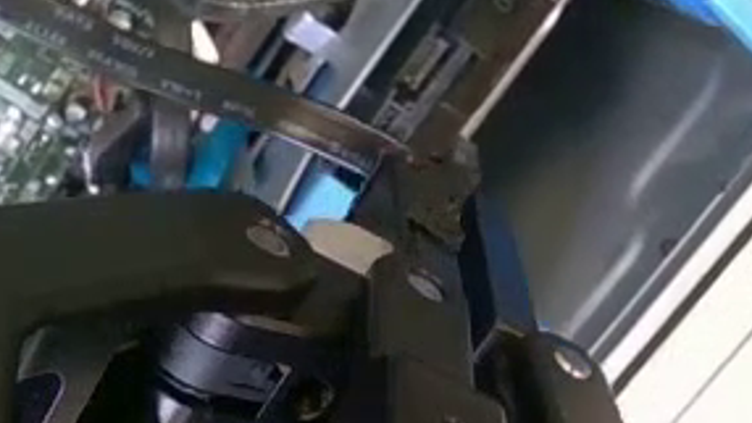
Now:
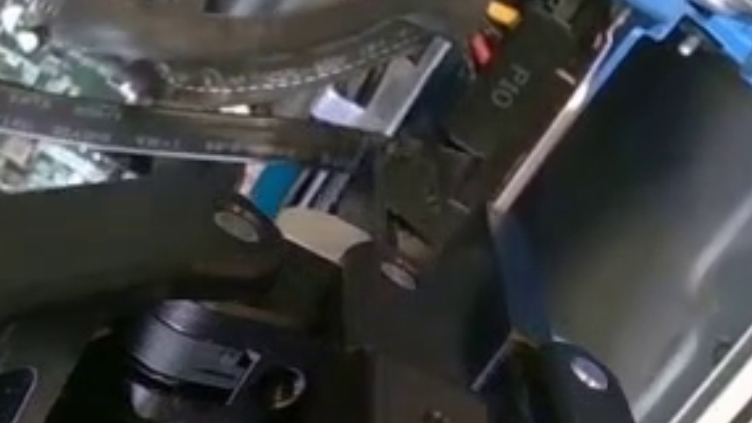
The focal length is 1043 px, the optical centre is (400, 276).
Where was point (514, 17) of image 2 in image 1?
out of view
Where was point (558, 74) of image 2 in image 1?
out of view
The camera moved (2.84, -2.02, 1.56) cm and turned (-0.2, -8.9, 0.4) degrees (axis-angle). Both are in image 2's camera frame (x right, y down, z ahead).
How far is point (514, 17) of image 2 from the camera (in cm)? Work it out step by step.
Match in image 1: out of view, so can't triangulate
Depth by eye ≈ 15.4 cm
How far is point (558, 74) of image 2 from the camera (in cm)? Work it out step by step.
Match in image 1: out of view, so can't triangulate
Depth by eye ≈ 16.2 cm
